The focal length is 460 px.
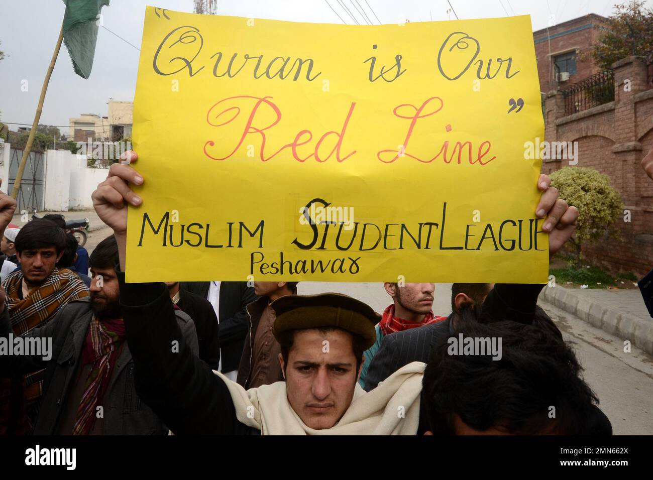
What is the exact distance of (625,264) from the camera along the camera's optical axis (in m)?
9.95

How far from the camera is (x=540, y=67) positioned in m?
24.0

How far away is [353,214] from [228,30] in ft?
2.16

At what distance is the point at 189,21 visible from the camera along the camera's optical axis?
1.34m

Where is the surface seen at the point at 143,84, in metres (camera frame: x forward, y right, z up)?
(1.30, -0.52, 0.44)

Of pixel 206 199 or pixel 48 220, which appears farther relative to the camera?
pixel 48 220

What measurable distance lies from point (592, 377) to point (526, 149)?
4.46 meters

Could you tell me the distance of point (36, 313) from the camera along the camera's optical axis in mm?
2350

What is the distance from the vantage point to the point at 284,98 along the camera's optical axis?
1.33 meters

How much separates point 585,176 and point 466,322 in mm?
10153

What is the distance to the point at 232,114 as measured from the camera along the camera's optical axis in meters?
1.32

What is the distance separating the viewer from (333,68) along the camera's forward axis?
1.34 m

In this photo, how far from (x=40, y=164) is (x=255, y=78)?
21.0 m

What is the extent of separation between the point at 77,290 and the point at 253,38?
188 cm

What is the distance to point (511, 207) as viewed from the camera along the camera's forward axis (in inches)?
50.4

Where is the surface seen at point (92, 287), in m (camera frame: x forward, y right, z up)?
(1.96, -1.00, -0.20)

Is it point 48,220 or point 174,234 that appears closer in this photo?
point 174,234

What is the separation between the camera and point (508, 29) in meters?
1.35

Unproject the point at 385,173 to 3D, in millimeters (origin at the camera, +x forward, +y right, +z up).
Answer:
(1303, 167, 189)

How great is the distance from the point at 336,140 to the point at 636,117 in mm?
11227
